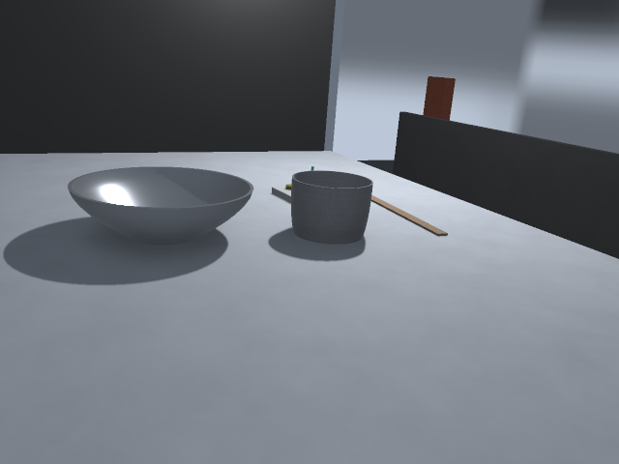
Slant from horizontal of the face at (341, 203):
89 degrees
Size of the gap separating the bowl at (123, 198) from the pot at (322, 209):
0.053 metres
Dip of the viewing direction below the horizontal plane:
18 degrees
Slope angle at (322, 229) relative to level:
83 degrees
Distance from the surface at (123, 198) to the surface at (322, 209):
0.277 metres
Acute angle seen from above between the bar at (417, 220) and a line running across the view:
67 degrees
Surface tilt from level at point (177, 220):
53 degrees
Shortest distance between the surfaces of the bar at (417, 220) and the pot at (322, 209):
0.103 metres
